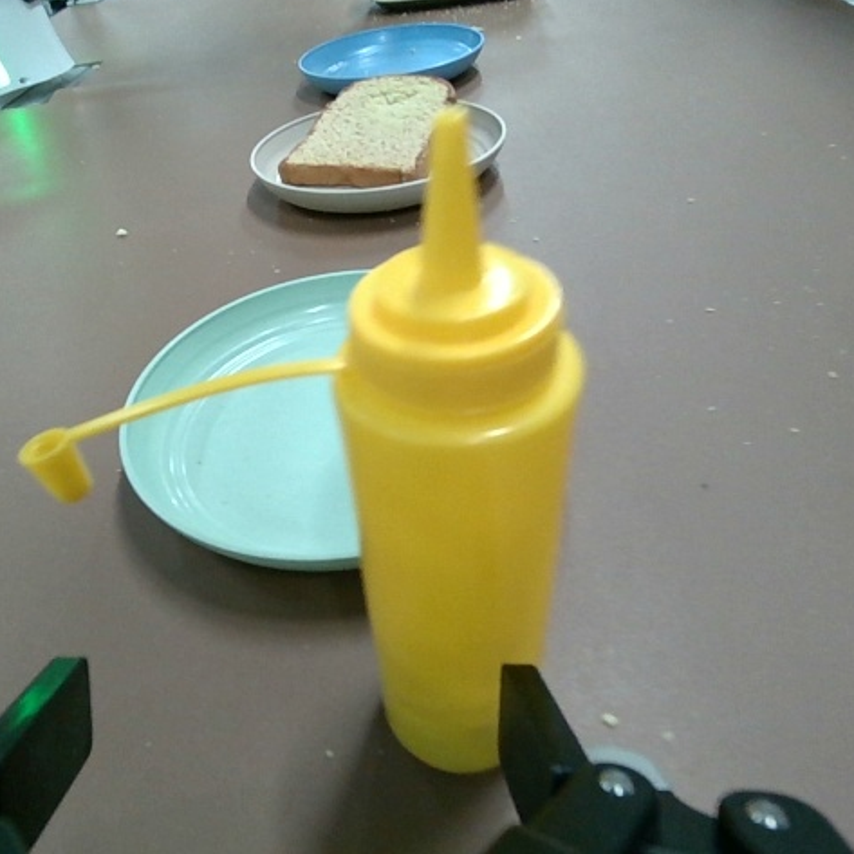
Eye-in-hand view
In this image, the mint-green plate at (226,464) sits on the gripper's left.
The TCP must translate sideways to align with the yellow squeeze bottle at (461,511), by 3.1 cm to the right.
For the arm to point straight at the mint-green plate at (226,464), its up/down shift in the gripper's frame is 2.4 cm up.
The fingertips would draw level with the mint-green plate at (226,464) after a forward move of 15.0 cm.
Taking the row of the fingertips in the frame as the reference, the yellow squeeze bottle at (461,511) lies above it.
